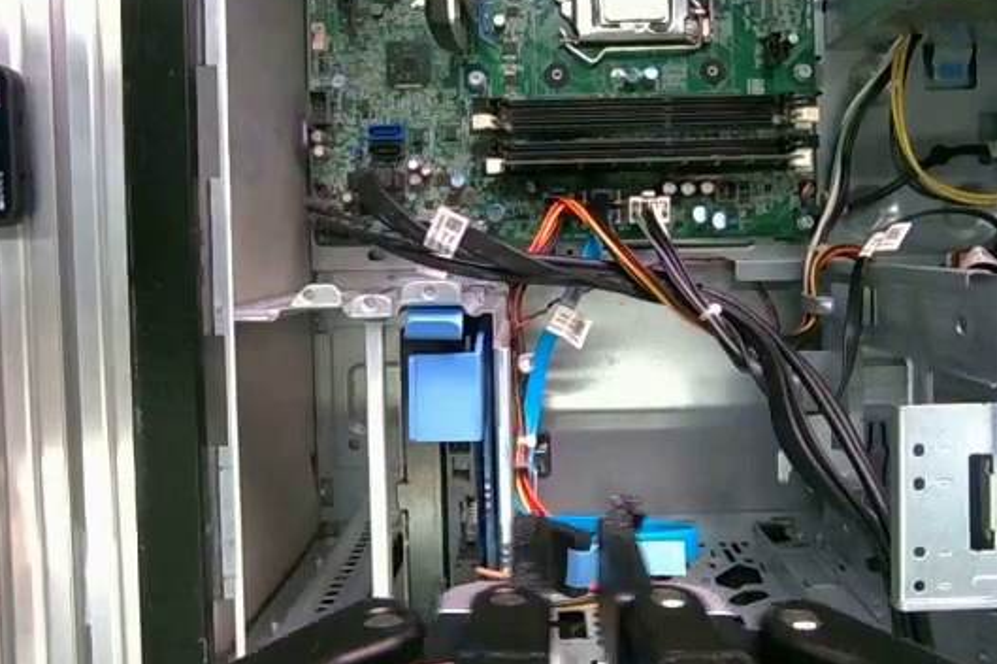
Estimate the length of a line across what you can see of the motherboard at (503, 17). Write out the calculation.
Real span: about 24.1 cm
Edges: (310, 17), (811, 17)
Span in pixels = 811 - 310 = 501 px
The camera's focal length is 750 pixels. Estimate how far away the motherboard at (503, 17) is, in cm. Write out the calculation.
Depth = focal length * real span / span in pixels = 750 * 24.1 / 501 = 36.1 cm
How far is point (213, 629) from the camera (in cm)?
20.9
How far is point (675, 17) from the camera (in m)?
0.353
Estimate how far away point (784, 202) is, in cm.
36.0
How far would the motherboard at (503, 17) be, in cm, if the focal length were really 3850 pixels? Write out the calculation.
Depth = focal length * real span / span in pixels = 3850 * 24.1 / 501 = 185.2 cm
